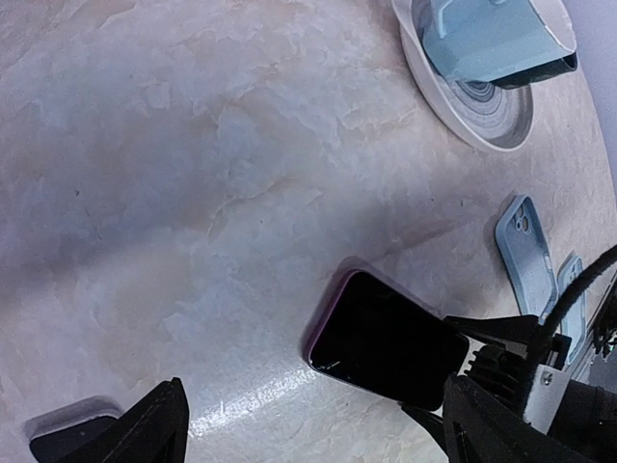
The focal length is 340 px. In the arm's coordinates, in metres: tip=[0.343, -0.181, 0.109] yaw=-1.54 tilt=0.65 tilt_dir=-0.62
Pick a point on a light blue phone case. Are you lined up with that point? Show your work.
Light blue phone case: pixel (522, 243)
Spot straight below the gripper: (237, 329)
Offset right in the picture ≈ 0.288 m
Offset up in the picture ≈ 0.043 m
Picture right, in the arm's axes = (cos(yaw), sin(yaw)) = (cos(-1.54), sin(-1.54)) = (0.031, -1.000)
Picture up, in the arm's axes = (-sin(yaw), cos(yaw)) = (1.000, 0.031)
Move = offset right · picture right + offset up · picture up = 0.288 · (0.031, -1.000) + 0.043 · (1.000, 0.031) = (0.052, -0.287) m
New position = tip + move = (0.343, -0.181) + (0.052, -0.287) = (0.395, -0.468) m
Distance to move = √(0.052² + (-0.287)²) = 0.292 m
Lined up (within 0.02 m)? 0.292 ≥ 0.02, so no
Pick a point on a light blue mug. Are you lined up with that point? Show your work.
Light blue mug: pixel (485, 40)
Spot straight below the gripper: (237, 329)
Offset right in the picture ≈ 0.151 m
Offset up in the picture ≈ 0.185 m
Picture right, in the arm's axes = (cos(yaw), sin(yaw)) = (cos(-1.54), sin(-1.54)) = (0.031, -1.000)
Picture up, in the arm's axes = (-sin(yaw), cos(yaw)) = (1.000, 0.031)
Move = offset right · picture right + offset up · picture up = 0.151 · (0.031, -1.000) + 0.185 · (1.000, 0.031) = (0.190, -0.145) m
New position = tip + move = (0.343, -0.181) + (0.190, -0.145) = (0.533, -0.326) m
Distance to move = √(0.190² + (-0.145)²) = 0.239 m
Lined up (within 0.02 m)? 0.239 ≥ 0.02, so no
